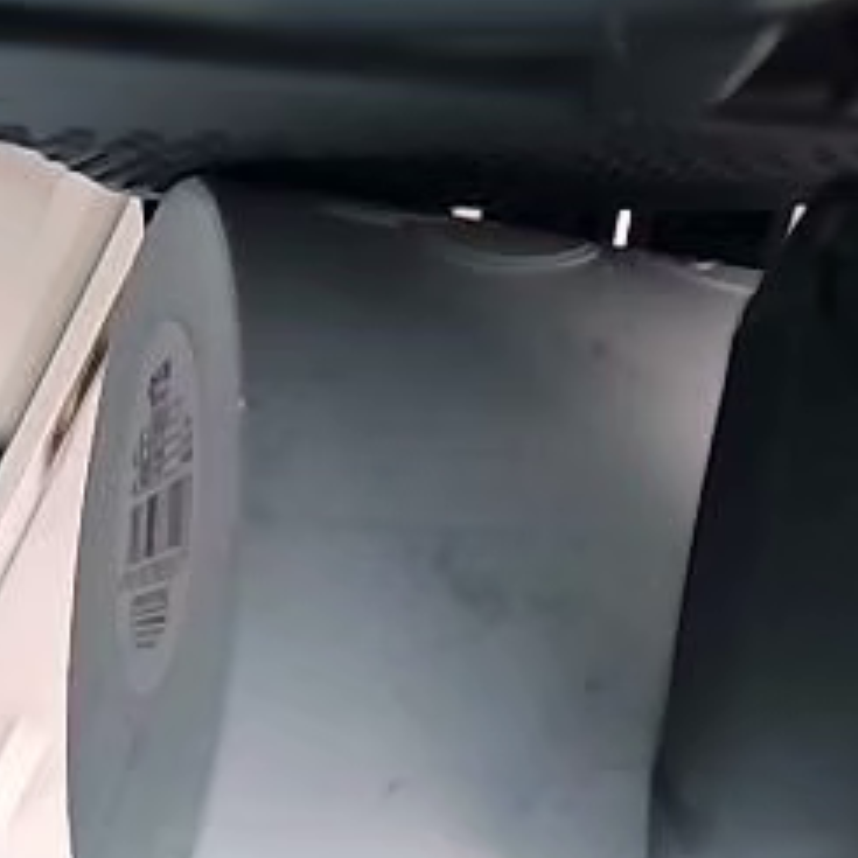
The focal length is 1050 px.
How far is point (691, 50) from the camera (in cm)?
5.3
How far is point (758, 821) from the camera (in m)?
0.06
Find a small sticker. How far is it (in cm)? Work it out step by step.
Location: (162, 414)
Edge pixels: (145, 688), (171, 325)
Apparent size = √((171 - 145)² + (688 - 325)²) = 364 px
True size ≈ 2.8 cm
Distance = focal length · true size / apparent size = 1050 · 2.8 / 364 = 8.1 cm
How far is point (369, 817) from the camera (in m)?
0.07
